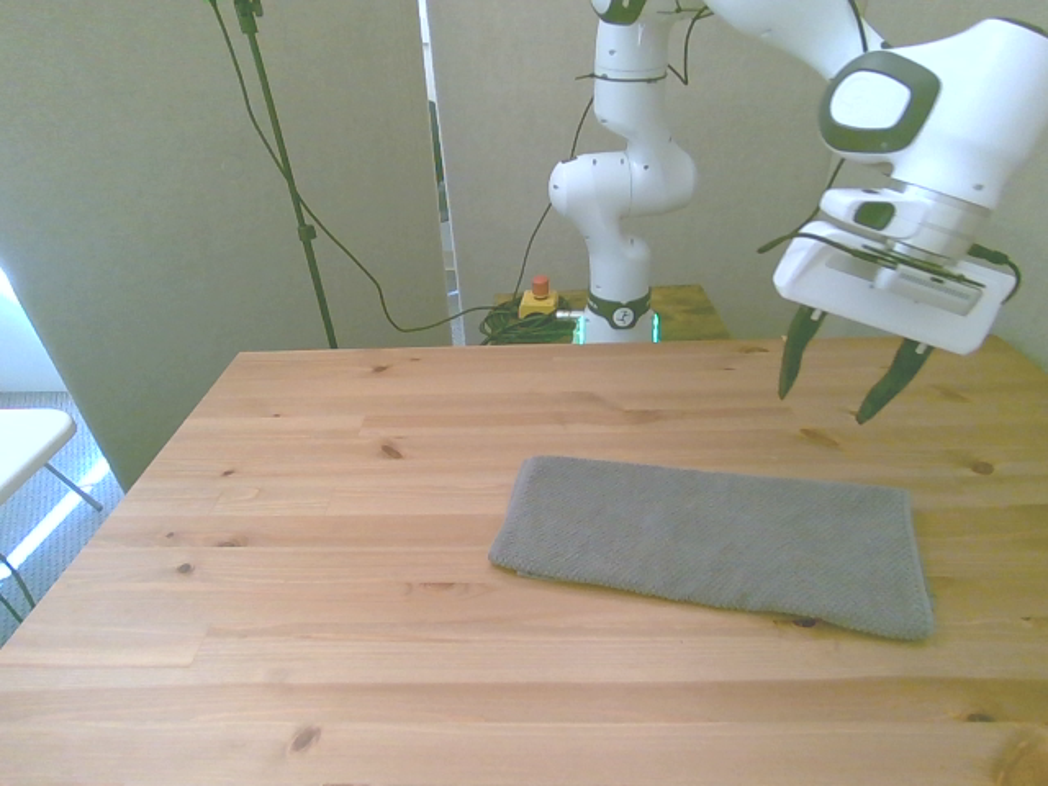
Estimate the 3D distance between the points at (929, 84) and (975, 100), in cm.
3.8
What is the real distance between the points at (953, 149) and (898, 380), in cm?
21.5
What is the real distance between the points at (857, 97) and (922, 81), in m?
0.052
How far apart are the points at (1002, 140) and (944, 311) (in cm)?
15.1
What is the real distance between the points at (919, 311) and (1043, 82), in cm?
19.4
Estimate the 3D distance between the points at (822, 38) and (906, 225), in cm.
28.4
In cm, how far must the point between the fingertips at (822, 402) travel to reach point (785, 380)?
5.1
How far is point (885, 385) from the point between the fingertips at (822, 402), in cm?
5.8
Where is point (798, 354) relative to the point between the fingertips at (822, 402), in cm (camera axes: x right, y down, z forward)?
-3.8, -4.7, -2.9
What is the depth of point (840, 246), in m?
0.577
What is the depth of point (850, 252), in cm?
57.8
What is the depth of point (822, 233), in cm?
56.5
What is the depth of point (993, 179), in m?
0.519
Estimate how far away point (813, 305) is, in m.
0.606
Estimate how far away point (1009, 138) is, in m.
0.501
